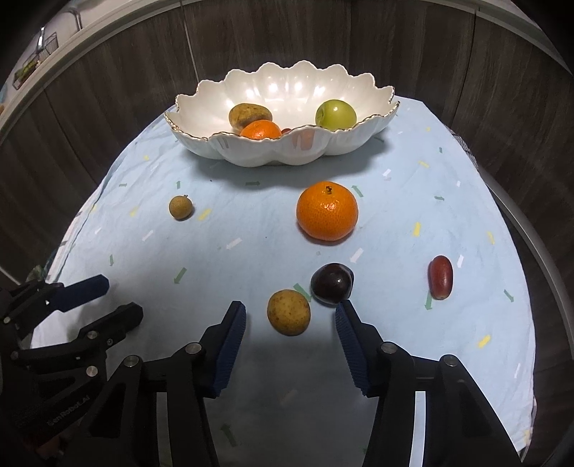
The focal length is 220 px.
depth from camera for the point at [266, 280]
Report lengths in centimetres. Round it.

About 15 centimetres

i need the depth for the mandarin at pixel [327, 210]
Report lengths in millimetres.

About 146 millimetres

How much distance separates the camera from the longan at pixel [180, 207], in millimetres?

About 182 millimetres

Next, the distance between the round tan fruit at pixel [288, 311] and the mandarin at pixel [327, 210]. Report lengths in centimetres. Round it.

About 7 centimetres

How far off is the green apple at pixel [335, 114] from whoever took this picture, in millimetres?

About 205 millimetres

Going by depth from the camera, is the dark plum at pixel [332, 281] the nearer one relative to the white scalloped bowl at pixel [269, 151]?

Yes

